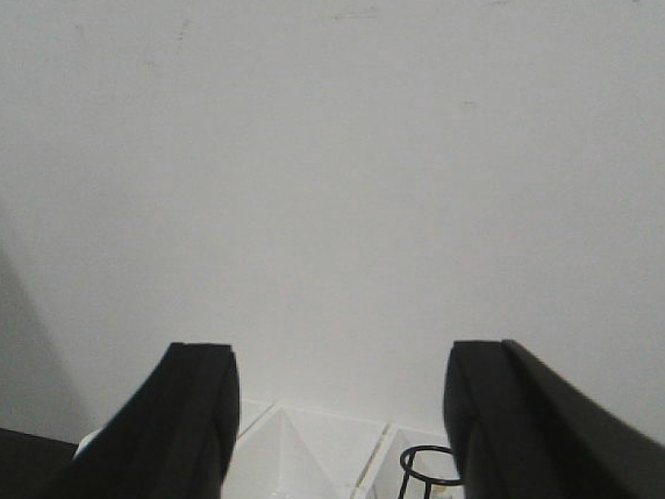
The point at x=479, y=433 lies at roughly 3.6 in from the camera.
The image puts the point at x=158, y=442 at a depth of 3.4 in.
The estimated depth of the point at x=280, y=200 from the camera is 30.4 in.
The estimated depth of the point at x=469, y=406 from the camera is 3.8 in.
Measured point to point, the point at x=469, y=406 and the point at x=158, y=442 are 1.9 in apart.
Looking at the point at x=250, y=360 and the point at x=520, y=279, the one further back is the point at x=250, y=360.
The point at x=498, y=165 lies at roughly 27.2 in from the camera.
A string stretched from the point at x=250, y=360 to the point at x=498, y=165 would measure 16.5 in.
